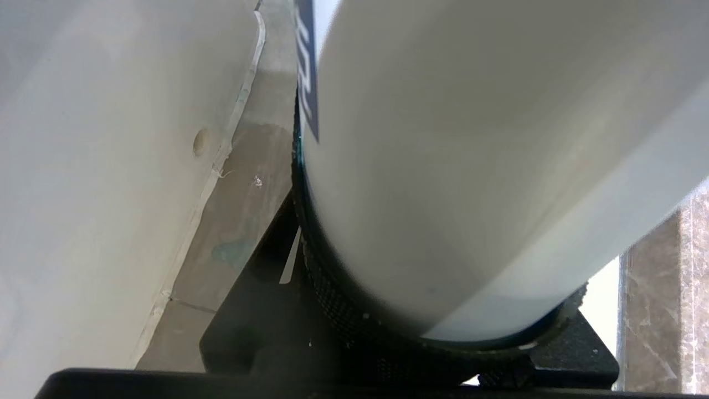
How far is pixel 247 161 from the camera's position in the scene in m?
0.26

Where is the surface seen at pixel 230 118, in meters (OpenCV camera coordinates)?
(-0.088, -0.056, 0.250)

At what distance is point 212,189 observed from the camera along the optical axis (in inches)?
9.77

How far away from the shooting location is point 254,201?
25.0 cm

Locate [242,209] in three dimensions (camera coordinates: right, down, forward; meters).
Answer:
(-0.079, 0.008, 0.248)

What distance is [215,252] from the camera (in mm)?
239

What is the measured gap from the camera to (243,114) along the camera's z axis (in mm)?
266

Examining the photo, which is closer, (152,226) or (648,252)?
(152,226)

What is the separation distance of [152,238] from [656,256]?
32.9 centimetres

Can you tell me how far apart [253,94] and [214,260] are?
0.13 m

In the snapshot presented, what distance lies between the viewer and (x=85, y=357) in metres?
0.17

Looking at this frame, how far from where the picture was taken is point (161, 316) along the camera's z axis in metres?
0.23

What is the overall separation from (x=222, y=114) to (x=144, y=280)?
114 mm

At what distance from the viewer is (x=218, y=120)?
0.23 metres

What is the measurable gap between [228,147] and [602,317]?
0.29m

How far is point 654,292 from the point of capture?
9.35 inches

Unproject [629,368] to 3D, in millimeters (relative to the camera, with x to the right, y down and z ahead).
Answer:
(185, 115, 237)

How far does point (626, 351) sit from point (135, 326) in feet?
1.05

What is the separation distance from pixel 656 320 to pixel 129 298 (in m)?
0.33

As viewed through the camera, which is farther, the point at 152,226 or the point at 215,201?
the point at 215,201
